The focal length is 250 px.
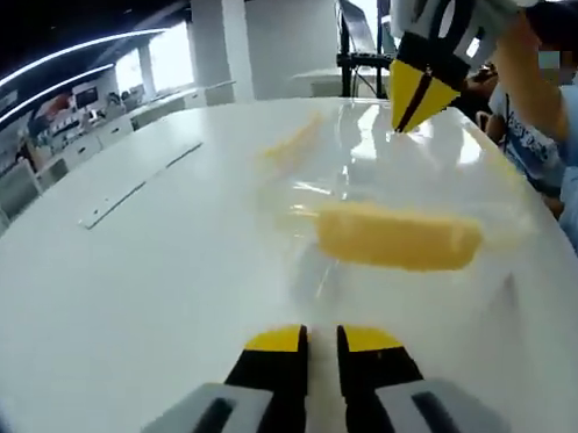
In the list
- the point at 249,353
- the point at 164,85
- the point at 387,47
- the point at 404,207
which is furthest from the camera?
the point at 164,85

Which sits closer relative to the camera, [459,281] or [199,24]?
[459,281]

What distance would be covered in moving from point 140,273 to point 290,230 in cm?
13.9

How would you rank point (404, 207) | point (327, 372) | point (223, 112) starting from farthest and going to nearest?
1. point (223, 112)
2. point (404, 207)
3. point (327, 372)

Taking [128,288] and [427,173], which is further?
[427,173]

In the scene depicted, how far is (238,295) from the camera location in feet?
0.51

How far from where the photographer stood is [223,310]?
0.15 meters

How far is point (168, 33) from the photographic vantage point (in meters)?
3.72

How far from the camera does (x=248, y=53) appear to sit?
390.6 centimetres

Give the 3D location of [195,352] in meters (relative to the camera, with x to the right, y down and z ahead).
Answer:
(-0.058, 0.080, 0.123)

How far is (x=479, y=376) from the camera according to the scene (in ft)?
0.26

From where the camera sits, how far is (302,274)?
164 mm

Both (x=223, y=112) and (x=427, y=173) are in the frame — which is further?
(x=223, y=112)

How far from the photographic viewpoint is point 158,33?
3.68 m

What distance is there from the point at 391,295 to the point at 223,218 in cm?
16.4

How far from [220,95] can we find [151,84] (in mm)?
2182

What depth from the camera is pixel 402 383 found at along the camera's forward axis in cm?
5.6

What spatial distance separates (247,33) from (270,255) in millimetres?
5320

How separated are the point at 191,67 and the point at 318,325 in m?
5.41

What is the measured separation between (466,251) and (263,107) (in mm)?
702

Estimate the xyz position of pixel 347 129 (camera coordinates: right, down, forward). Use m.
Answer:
(0.104, -0.161, 0.423)

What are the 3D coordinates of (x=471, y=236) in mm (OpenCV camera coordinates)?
(150, 17, 162)

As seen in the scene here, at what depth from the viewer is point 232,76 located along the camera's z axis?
3.66 m
